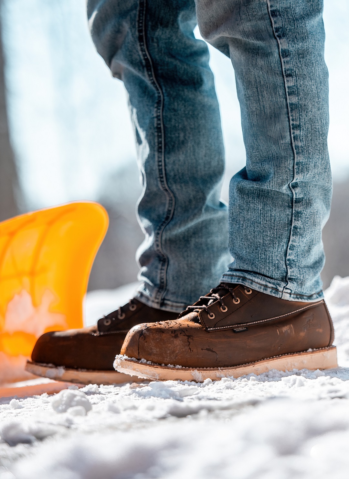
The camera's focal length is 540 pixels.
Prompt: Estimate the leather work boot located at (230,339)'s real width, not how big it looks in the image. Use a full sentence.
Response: From the image, the width of the leather work boot located at (230,339) is estimated at 5.0 inches.

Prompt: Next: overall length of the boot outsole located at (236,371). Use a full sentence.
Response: The overall length of the boot outsole located at (236,371) works out to 11.8 inches.

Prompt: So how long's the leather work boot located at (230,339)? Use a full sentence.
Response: The physical length of the leather work boot located at (230,339) comes to roughly 11.8 inches.

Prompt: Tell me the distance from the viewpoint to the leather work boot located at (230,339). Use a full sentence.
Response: In this image, the depth of the leather work boot located at (230,339) is roughly 29.2 inches.

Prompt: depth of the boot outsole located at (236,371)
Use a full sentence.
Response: The range from the camera to the boot outsole located at (236,371) is 29.0 inches.

